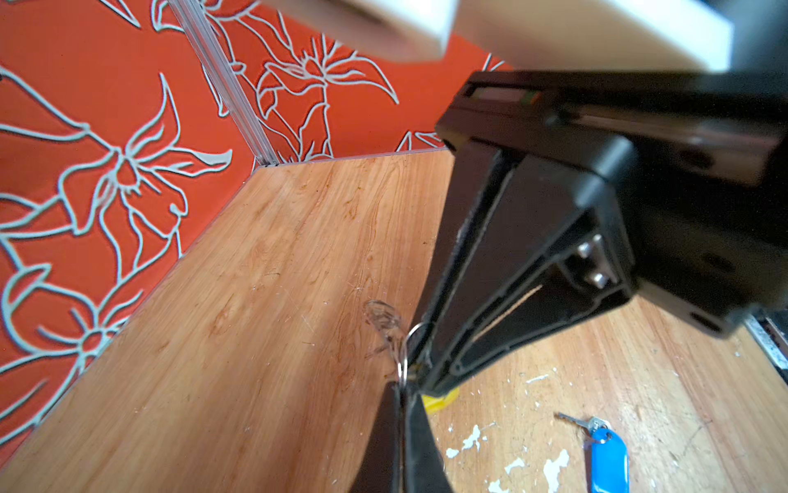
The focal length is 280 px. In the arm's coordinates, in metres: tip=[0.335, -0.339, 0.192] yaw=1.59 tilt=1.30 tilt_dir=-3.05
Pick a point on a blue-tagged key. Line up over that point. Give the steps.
Blue-tagged key: pixel (608, 447)
Where the gripper would land: (450, 485)
Error right in the image ≈ 0.118 m
Error up in the image ≈ 0.015 m
Image right, in the arm's axes = (cos(yaw), sin(yaw)) = (cos(1.59), sin(1.59)) = (-0.019, 1.000)
Image up, in the arm's axes = (-sin(yaw), cos(yaw)) = (-1.000, -0.019)
Move = error right * image right + error up * image up = 0.118 * (-0.019, 1.000) + 0.015 * (-1.000, -0.019) = (-0.017, 0.118) m
Goal = tip + move = (0.335, -0.339) + (-0.017, 0.118) = (0.318, -0.221) m
Distance to move = sqrt((-0.017)^2 + 0.118^2) = 0.119 m
Lined up to begin with (within 0.02 m)? 0.119 >= 0.02, so no
